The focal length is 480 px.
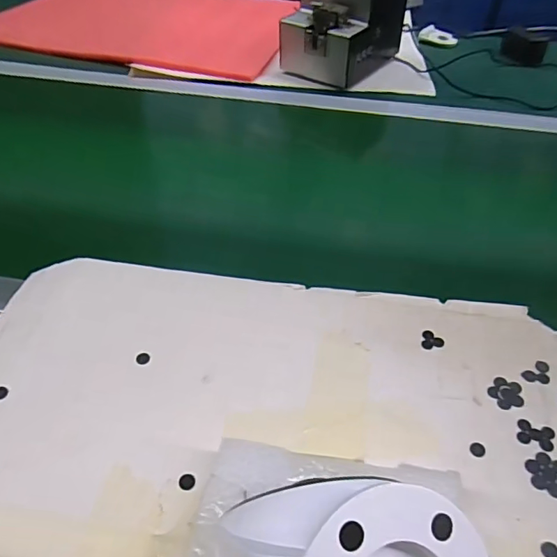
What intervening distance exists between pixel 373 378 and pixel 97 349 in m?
0.220

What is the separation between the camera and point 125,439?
339mm

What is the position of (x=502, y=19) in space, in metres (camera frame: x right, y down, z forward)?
(0.479, -0.551, 1.024)

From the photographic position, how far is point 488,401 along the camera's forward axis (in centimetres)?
36.0

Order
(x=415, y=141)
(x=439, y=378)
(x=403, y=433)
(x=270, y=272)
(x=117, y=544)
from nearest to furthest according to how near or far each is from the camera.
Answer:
1. (x=117, y=544)
2. (x=403, y=433)
3. (x=439, y=378)
4. (x=415, y=141)
5. (x=270, y=272)

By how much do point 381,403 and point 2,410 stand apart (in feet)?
0.903

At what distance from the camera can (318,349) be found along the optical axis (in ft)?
1.280

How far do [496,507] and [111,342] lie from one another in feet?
1.001

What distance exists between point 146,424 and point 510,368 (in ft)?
0.929

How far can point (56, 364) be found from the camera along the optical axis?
0.380 m

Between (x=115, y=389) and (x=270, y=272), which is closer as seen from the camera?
(x=115, y=389)

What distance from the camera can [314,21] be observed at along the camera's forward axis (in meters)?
0.714

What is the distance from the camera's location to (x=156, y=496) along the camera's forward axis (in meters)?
0.307

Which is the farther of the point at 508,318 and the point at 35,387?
the point at 508,318

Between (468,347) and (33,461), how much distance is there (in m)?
0.330

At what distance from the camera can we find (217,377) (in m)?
0.373

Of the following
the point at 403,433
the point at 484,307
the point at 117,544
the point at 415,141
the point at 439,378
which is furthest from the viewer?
the point at 415,141

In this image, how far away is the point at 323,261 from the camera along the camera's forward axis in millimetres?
1300

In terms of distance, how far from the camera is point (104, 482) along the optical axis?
315 millimetres

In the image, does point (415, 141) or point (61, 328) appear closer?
point (61, 328)

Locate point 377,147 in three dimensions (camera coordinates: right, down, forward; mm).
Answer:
(248, -326, 1204)

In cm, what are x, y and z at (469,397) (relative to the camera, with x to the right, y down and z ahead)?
(14.4, 9.0, 35.9)

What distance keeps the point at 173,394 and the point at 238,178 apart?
3.120 ft
